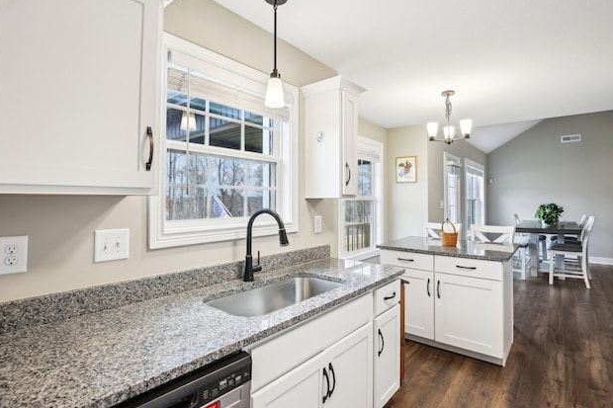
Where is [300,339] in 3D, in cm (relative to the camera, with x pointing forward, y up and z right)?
(123, -52, -2)

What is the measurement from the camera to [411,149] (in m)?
4.65

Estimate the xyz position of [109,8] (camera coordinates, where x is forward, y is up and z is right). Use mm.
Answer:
(1027, 630, -634)

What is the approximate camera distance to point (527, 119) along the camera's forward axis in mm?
4224

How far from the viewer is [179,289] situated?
149 centimetres

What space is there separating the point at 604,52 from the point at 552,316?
2.65 m

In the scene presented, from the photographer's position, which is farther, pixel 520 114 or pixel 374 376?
pixel 520 114

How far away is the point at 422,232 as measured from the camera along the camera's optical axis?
4598 mm

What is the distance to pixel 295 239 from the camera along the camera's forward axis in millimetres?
2165

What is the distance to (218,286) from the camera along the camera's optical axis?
158 centimetres

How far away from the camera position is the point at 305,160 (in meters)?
2.24

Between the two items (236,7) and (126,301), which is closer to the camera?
(126,301)

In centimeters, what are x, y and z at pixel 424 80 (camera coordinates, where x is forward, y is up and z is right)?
(291, 113, 108)

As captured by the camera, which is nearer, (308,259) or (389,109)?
(308,259)

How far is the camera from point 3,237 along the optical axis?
1.07 meters

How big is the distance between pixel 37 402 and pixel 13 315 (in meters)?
0.54

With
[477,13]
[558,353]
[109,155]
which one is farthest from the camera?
[558,353]

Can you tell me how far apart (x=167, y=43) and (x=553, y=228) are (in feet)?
18.9

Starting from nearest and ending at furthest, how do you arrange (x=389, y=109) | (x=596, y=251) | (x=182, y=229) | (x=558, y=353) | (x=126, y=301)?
(x=126, y=301) < (x=182, y=229) < (x=558, y=353) < (x=389, y=109) < (x=596, y=251)

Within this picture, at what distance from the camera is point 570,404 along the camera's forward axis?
2.02m

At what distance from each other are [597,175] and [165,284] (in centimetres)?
836

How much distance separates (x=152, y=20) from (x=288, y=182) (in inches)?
48.0

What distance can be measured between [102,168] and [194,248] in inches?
27.2
